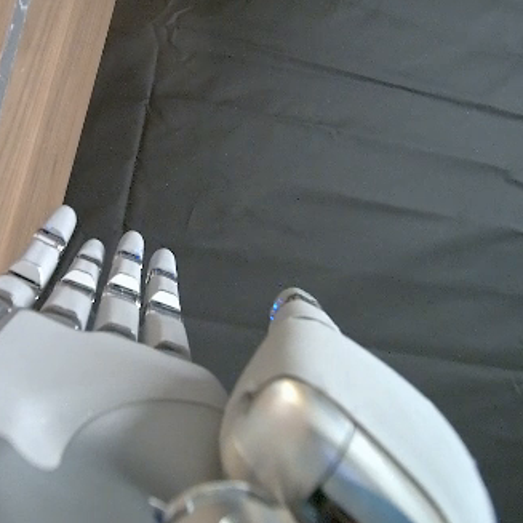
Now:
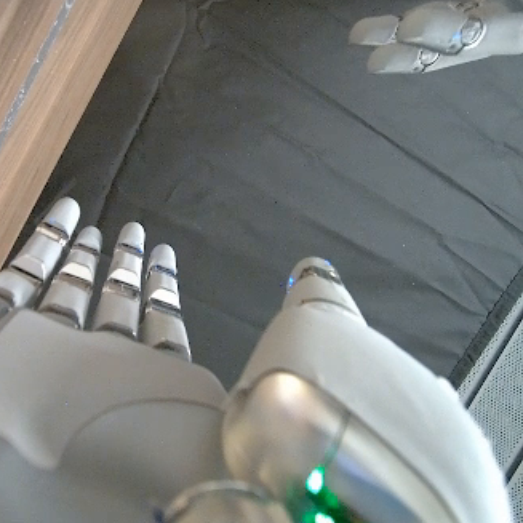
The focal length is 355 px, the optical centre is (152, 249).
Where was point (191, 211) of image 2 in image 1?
[216, 230]
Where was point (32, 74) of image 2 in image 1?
out of view
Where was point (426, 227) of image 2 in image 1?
[485, 168]
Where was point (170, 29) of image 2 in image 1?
[142, 53]
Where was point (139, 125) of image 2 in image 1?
[136, 157]
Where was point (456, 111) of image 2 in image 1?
[469, 37]
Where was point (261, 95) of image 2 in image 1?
[256, 86]
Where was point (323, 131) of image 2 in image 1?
[334, 102]
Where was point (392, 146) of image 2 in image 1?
[414, 94]
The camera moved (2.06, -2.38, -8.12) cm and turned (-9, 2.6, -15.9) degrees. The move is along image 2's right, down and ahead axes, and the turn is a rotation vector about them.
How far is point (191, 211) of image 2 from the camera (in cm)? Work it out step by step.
Same point in image 1: (216, 230)
Lens distortion: small
Without the rotation = (216, 230) rotated by (9, -2.6, 15.9) degrees = (211, 191)
Parallax in x = 211 - 191 = 20 px
Pixels from centre = 211 - 152 = 59 px
Depth = (focal length × move right - pixels from centre × move ahead) / parallax = (355 × 2.06 - 59 × (-8.12)) / 20 = (731.3 - (-479.08)) / 20 = 1210.38 / 20 = 60.5 cm
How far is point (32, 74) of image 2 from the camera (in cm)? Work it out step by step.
Same point in image 1: out of view, so can't triangulate
Depth by eye ≈ 30.2 cm
